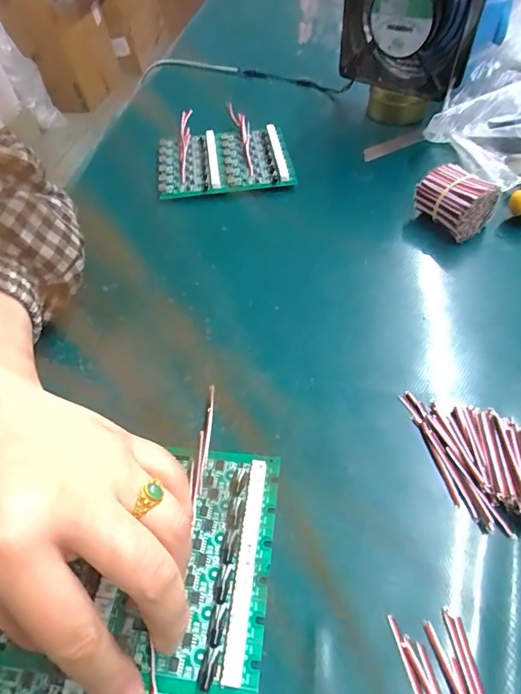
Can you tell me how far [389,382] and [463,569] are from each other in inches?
4.13

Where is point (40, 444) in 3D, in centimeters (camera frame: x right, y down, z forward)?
(-8.7, 3.9, 16.7)

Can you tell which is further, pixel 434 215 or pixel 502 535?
pixel 434 215

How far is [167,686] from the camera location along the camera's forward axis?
0.580ft

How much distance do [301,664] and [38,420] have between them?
6.04 inches

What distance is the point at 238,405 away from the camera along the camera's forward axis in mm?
258

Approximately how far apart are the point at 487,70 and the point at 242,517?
422 millimetres

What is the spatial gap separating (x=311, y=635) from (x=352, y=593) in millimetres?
26

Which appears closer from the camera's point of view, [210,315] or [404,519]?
[404,519]

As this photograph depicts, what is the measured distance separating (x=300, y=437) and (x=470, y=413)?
97 mm

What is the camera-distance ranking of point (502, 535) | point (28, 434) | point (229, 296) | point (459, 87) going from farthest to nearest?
1. point (459, 87)
2. point (229, 296)
3. point (502, 535)
4. point (28, 434)

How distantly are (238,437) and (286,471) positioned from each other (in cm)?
3.5

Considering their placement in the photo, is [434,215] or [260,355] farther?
[434,215]

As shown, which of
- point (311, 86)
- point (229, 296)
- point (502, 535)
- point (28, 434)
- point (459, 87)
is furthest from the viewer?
point (311, 86)

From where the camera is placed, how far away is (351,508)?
0.716 ft

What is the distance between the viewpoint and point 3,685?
0.180 meters

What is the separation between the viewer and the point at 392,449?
0.764ft

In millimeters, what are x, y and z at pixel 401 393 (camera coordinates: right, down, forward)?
(86, 28, 257)

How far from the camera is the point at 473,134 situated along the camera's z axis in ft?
1.255

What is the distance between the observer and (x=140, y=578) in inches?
5.82

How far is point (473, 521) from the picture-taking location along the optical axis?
8.24 inches

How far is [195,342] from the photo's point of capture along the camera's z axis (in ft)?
0.962

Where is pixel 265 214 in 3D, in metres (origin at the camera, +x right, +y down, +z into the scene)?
(0.004, -0.118, 0.376)
